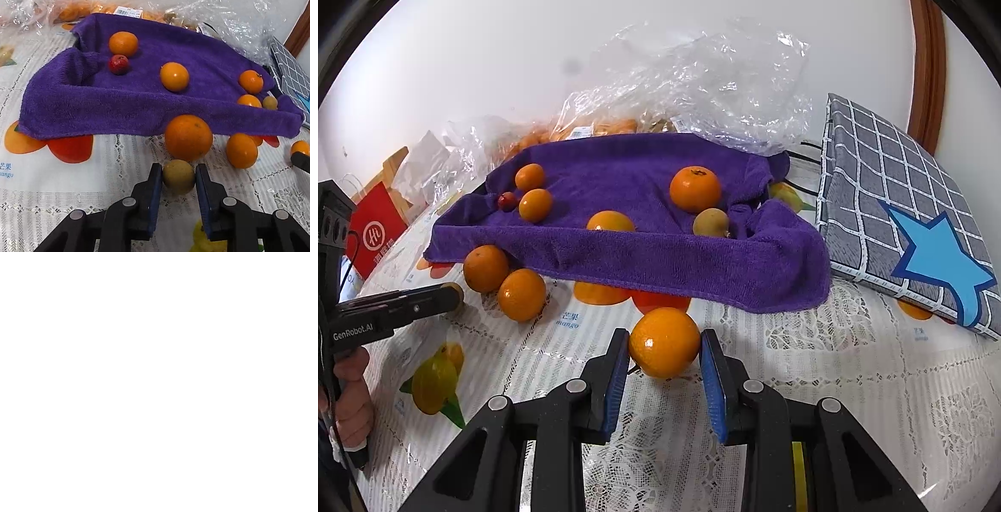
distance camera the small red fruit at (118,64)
Depth: 18 cm.
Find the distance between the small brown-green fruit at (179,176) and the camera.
Depth: 11 cm.
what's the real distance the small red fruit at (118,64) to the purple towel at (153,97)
Just about 8 cm.
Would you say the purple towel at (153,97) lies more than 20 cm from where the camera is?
no
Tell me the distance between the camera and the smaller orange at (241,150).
The camera is 15 cm from the smaller orange at (241,150).
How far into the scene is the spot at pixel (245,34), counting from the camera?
It's 32 cm away.
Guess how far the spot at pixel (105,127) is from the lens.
14 cm from the camera.
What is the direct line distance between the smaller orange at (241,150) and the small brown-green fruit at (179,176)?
7 cm
